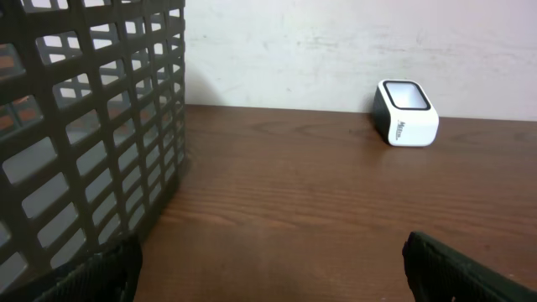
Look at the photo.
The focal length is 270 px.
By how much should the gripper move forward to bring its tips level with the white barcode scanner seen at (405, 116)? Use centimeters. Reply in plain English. Roughly 37.2 cm ahead of the tips.
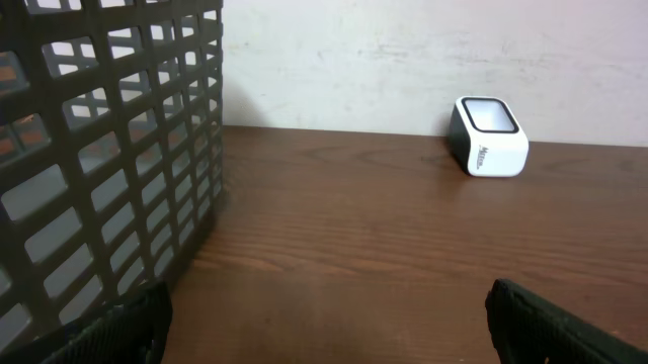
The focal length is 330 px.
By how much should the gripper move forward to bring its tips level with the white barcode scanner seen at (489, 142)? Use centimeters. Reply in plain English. Roughly 37.1 cm ahead of the tips.
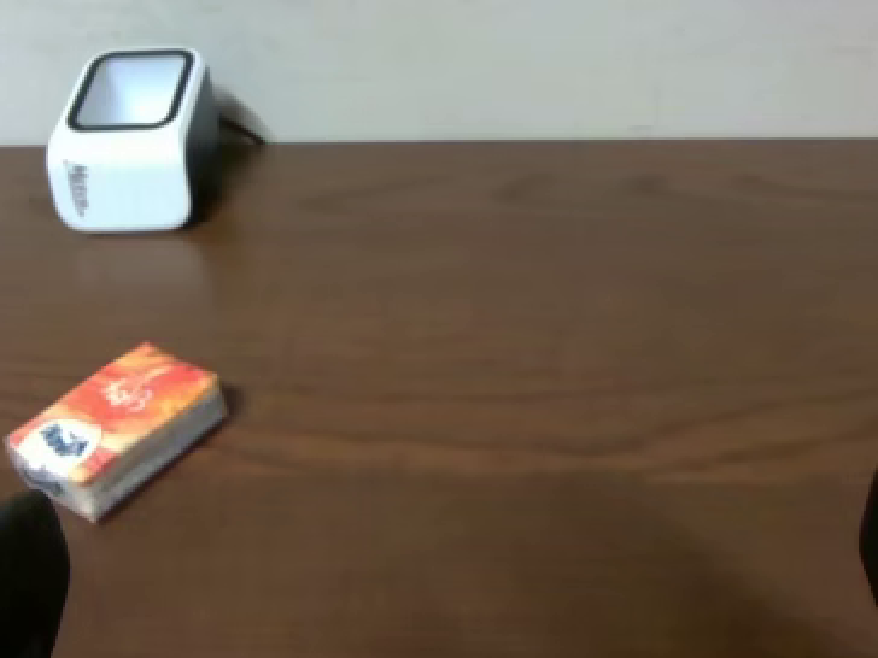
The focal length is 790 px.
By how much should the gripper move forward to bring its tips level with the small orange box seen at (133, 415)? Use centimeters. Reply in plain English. Roughly 18.7 cm ahead of the tips.
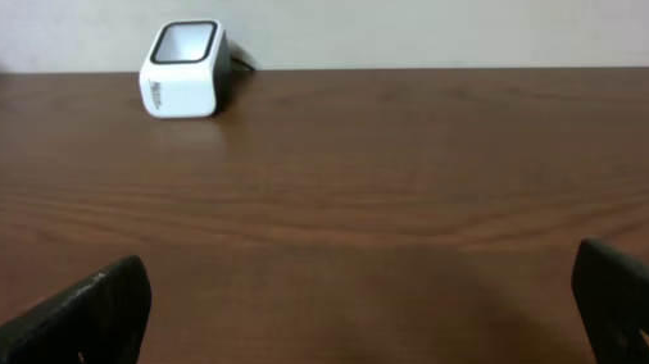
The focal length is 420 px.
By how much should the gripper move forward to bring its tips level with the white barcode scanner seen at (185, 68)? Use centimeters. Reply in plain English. Roughly 39.2 cm ahead of the tips.
